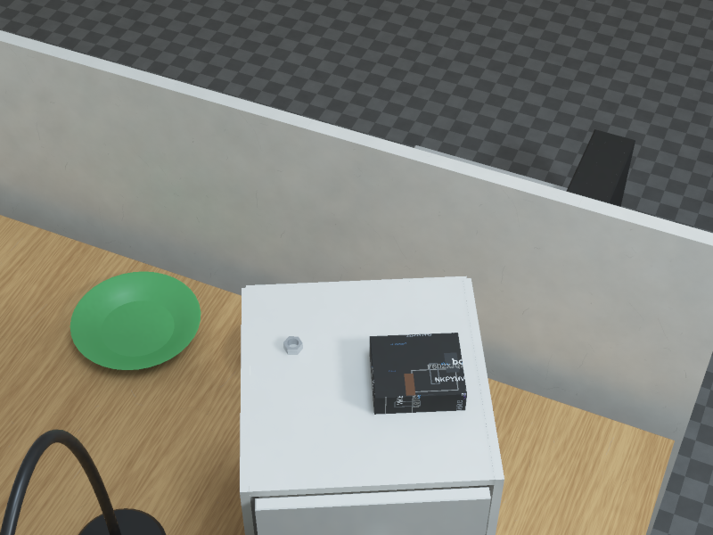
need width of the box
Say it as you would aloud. eight centimetres
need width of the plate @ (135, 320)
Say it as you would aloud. eighteen centimetres
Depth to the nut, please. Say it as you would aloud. one hundred fifteen centimetres
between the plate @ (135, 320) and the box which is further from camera the plate
